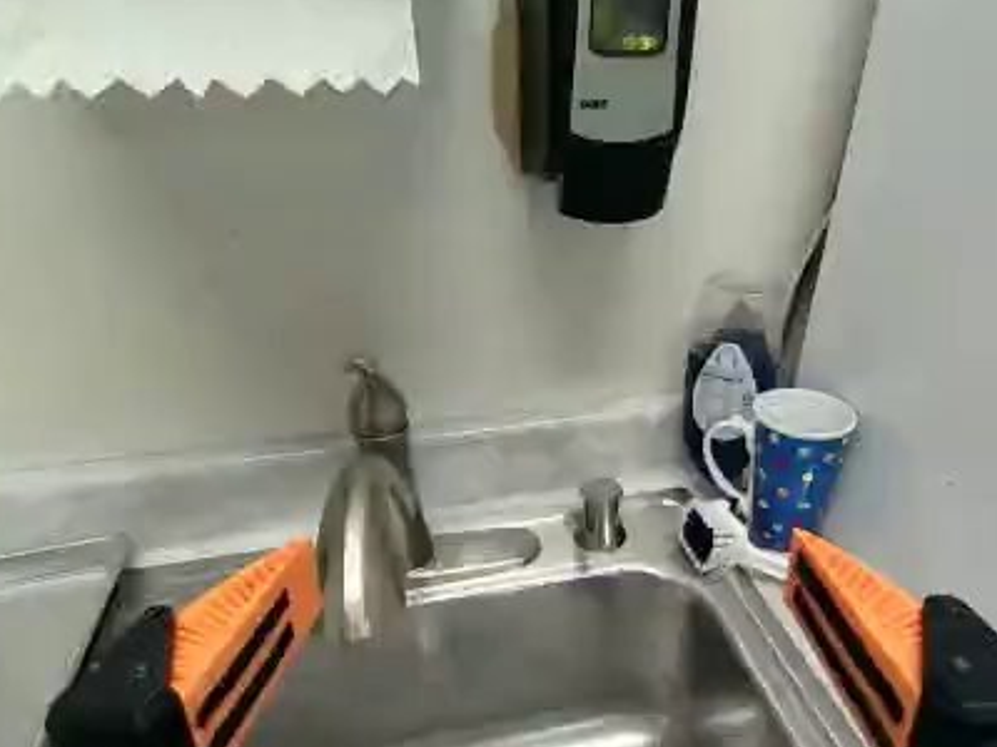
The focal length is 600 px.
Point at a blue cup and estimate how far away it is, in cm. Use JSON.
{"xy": [798, 432], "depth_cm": 51.1}
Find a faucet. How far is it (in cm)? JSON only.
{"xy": [370, 544], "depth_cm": 32.4}
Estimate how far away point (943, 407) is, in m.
0.44
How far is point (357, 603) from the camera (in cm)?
30.4
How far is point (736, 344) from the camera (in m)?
0.57
